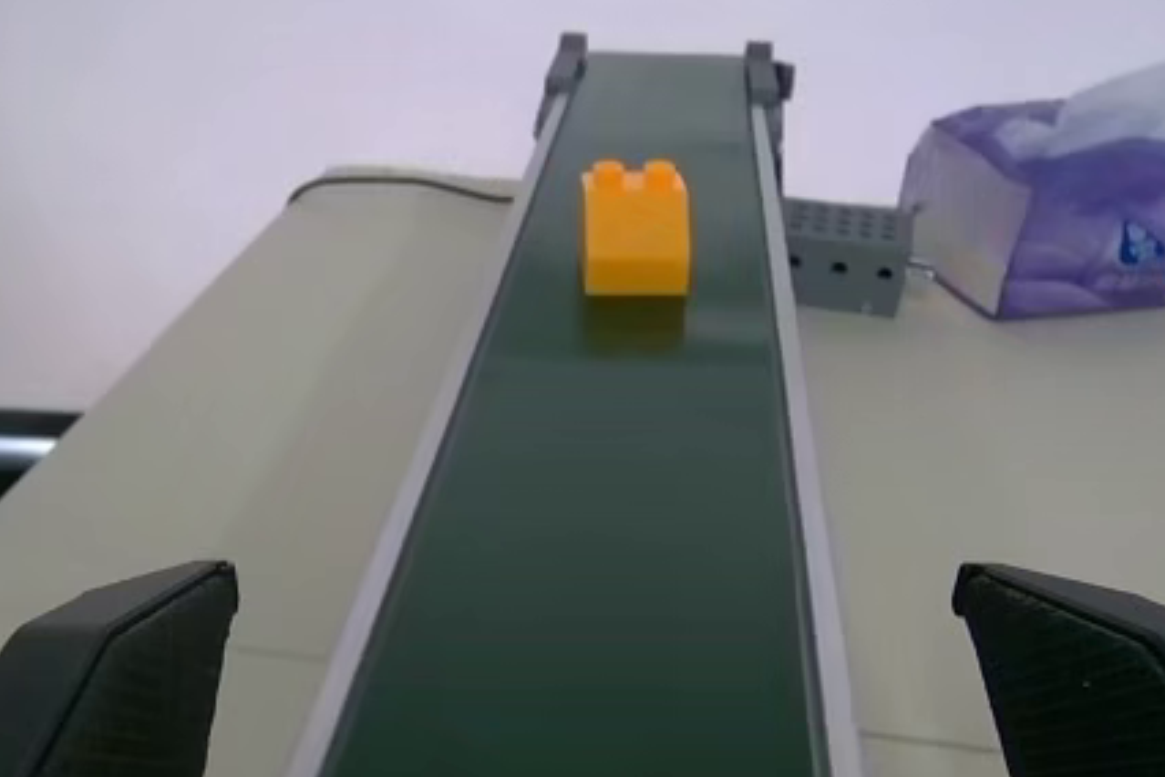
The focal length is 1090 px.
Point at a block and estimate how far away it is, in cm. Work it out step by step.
Location: (638, 209)
Edges: (637, 170), (637, 296)
Apparent span = 296 - 170 = 126 px
Real span ≈ 3.5 cm
Depth = focal length * real span / apparent span = 1090 * 3.5 / 126 = 30.3 cm
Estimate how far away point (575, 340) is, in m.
0.289
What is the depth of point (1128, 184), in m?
0.460
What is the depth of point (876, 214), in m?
0.482
